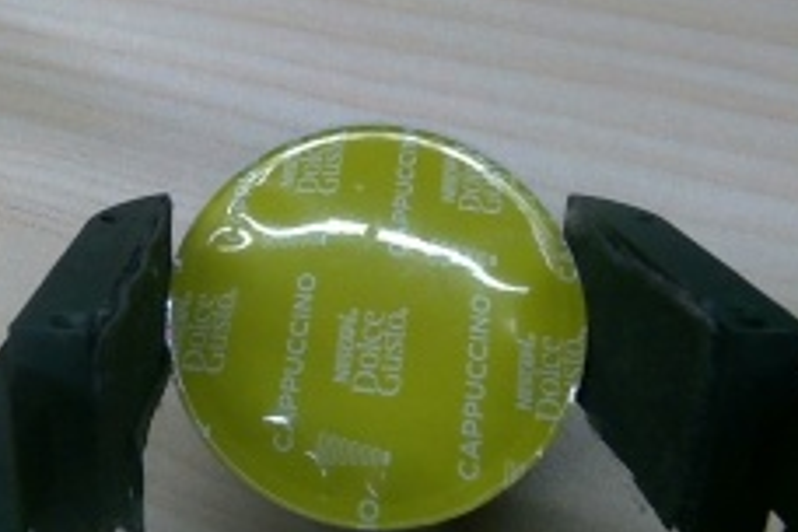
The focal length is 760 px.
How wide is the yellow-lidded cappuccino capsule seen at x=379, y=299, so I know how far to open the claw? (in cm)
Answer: 4.4 cm
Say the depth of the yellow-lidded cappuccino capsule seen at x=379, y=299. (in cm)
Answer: 8.1 cm
